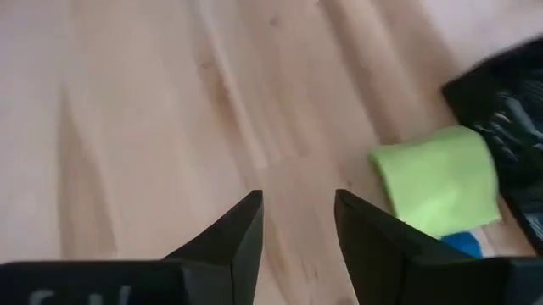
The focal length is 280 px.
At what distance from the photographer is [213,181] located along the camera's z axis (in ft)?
0.575

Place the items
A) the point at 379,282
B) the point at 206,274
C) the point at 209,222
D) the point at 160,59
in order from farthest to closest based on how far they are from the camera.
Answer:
the point at 160,59 > the point at 209,222 > the point at 379,282 > the point at 206,274

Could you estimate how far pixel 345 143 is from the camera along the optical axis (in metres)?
0.190

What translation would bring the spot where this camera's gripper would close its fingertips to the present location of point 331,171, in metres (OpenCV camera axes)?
(0.027, -0.007, 0.075)

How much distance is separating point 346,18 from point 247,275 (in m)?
0.208

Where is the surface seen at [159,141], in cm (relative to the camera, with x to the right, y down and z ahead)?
(-7.5, -0.8, 17.8)

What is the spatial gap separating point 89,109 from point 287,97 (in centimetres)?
13.1

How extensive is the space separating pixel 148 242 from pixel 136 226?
0.012 m

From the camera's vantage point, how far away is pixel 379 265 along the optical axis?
6.9 cm

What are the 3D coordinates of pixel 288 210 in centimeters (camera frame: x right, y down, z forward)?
(0.8, 3.6, 17.6)

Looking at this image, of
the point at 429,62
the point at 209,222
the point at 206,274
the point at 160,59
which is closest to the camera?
the point at 206,274

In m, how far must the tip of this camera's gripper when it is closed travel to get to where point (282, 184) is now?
0.071

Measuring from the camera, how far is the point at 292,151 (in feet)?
0.607

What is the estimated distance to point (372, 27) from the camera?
0.705 feet

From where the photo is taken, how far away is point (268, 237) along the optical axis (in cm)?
17.1

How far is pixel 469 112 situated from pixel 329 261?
141 mm

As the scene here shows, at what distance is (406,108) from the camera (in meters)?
0.201

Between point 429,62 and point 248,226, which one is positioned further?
point 429,62

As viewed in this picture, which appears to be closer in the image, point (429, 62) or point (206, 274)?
point (206, 274)

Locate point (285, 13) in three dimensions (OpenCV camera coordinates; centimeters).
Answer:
(0.7, -10.8, 21.0)

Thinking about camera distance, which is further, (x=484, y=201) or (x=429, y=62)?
(x=429, y=62)

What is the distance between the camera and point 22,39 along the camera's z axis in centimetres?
18.4

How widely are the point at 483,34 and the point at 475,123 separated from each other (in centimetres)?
9.0

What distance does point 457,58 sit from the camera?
8.50 inches

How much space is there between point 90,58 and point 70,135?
2.15 inches

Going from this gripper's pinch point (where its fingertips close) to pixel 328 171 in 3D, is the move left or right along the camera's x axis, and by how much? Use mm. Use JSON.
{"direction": "right", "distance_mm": 25}

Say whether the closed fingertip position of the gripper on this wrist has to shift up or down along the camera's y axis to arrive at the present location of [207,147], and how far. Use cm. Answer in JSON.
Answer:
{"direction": "up", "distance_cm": 2.2}
